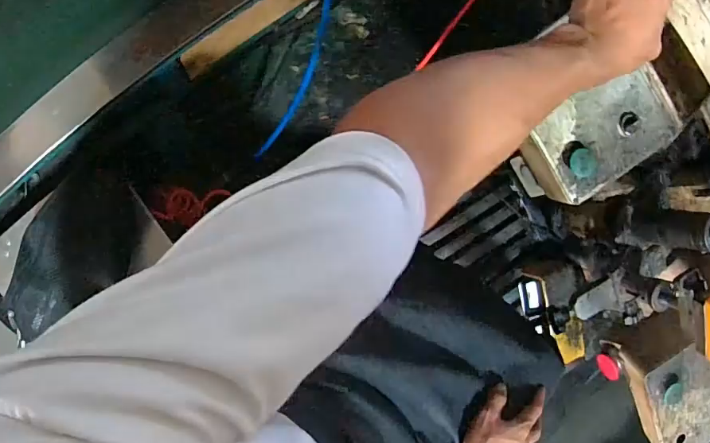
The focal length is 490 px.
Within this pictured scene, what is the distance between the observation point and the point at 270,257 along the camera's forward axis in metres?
0.20

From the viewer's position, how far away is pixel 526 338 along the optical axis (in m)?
1.18

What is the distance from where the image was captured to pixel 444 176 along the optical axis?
0.28 metres

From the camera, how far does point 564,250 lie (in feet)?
3.79

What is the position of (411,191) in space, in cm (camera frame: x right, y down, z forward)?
(2.9, -1.5, 24.9)

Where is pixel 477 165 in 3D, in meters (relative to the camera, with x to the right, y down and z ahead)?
(0.079, -0.035, 0.304)

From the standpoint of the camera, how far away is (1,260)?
1.898 ft

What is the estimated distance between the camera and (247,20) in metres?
0.70

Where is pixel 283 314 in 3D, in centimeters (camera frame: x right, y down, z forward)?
(-2.7, 3.6, 18.9)

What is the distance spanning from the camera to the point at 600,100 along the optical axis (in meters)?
0.65

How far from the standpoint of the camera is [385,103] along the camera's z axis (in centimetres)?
27.1

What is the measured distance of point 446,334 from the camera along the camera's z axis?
2.120 feet
